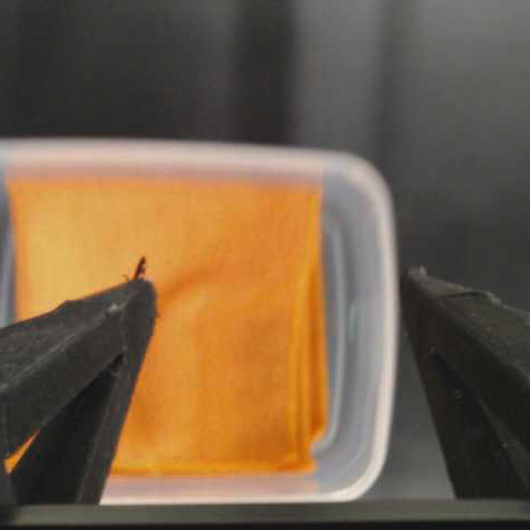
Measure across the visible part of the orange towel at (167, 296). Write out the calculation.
True size ≈ 15.0 cm
Opposite edges: (166, 170), (170, 473)
Size in pixels = √((170 − 166)² + (473 − 170)²) = 303 px
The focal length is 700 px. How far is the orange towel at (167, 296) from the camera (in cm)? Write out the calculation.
Depth = focal length × true size / size in pixels = 700 × 15.0 / 303 = 34.7 cm
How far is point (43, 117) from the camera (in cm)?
37.2
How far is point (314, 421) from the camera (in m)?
0.358
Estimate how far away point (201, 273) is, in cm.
34.8
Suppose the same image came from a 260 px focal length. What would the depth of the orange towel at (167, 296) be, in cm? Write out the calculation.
Depth = focal length × true size / size in pixels = 260 × 15.0 / 303 = 12.9 cm
